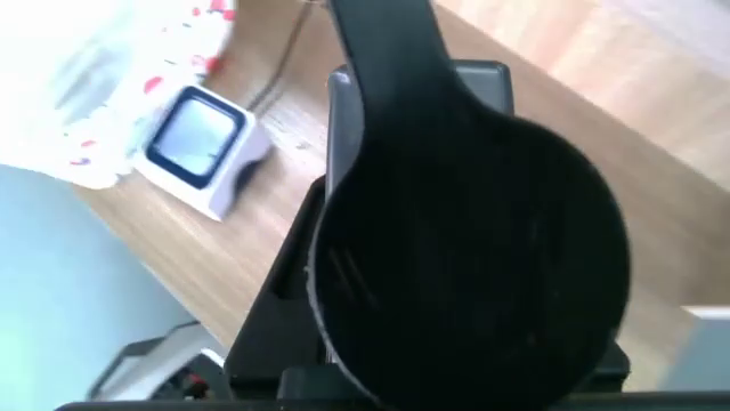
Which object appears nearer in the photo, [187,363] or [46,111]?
[46,111]

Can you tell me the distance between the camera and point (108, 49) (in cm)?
47.0

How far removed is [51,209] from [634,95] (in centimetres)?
151.0

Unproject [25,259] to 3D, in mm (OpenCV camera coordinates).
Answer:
(-1026, 172, 1128)

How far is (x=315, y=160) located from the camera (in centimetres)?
42.9

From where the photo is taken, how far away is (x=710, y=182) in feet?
1.212

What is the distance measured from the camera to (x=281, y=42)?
1.612 ft

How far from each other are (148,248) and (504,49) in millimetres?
459

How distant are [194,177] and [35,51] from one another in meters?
0.258

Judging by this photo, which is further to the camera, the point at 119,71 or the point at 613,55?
the point at 119,71

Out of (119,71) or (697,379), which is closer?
(697,379)

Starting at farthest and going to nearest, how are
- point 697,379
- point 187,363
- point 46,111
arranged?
point 187,363 > point 46,111 > point 697,379

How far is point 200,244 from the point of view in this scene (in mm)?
399

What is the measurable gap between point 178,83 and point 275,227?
179 millimetres

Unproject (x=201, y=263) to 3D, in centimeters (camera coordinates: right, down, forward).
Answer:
(-17.0, 6.3, 39.2)

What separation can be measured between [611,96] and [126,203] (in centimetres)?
53.5

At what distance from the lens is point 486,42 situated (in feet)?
1.459

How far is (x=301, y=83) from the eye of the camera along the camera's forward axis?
0.466 meters

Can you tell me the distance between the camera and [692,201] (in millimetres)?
394

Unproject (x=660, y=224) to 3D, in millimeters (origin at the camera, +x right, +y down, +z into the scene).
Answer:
(317, 22, 390)

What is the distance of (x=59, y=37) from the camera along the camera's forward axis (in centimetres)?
42.9

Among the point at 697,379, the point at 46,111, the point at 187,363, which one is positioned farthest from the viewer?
the point at 187,363

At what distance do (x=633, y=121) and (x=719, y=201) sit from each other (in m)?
0.118
